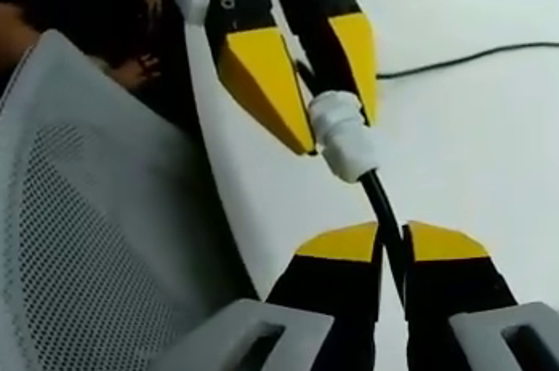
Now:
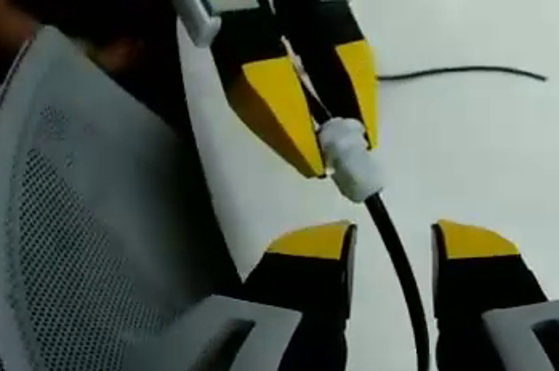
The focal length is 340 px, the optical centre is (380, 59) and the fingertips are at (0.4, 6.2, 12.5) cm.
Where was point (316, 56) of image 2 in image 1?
[311, 32]
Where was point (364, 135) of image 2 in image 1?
[360, 110]
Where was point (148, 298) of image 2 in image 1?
[162, 309]
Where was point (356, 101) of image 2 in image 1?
[350, 74]
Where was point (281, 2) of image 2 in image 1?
out of view
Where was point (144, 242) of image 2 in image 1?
[158, 252]
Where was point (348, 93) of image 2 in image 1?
[342, 66]
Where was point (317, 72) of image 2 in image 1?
[313, 48]
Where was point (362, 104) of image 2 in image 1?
[358, 77]
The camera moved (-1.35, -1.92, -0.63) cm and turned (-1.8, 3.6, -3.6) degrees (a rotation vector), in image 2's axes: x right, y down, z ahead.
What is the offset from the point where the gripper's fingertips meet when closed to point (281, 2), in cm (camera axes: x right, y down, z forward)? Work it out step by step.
Same point in image 1: out of view, so can't triangulate
Depth ≈ 16.2 cm
Right of the camera ≈ -4.9 cm
Down from the camera ≈ -2.8 cm
From the fingertips = (right, down, depth) - fingertips = (-4.9, -2.8, 16.2) - (0.4, 6.2, 12.5) = (-5.3, -9.0, 3.7) cm
Between the fingers? no
